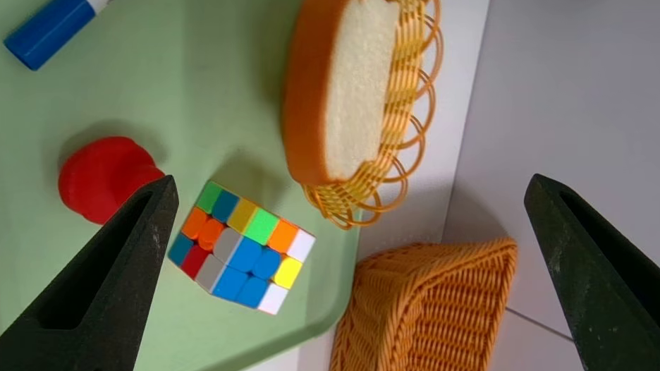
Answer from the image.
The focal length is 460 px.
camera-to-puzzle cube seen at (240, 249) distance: 249 mm.
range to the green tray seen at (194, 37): 256 mm.
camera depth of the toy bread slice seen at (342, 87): 223 mm.
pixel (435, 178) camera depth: 481 mm.
